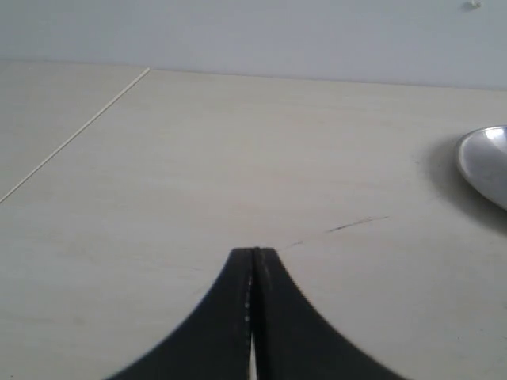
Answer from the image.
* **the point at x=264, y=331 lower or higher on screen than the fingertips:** Lower.
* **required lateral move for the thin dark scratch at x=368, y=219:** Right.
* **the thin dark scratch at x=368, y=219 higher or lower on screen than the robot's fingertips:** Higher.
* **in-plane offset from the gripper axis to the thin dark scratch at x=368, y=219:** Right by 114 mm, down by 109 mm.
